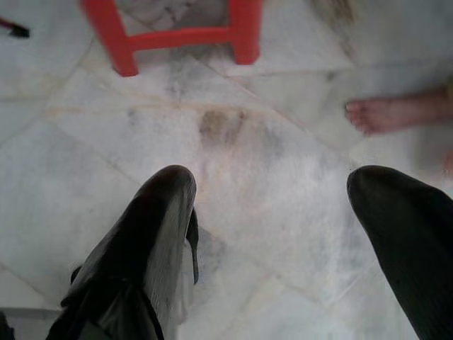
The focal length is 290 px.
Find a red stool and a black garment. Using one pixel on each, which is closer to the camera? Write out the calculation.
Red stool: at (243, 32), depth ≈ 53.8 cm
Black garment: at (405, 215), depth ≈ 7.2 cm
Compare the depths: 7.2 < 53.8
Answer: black garment
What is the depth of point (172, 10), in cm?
65.6
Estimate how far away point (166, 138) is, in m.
0.650
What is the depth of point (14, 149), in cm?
64.0
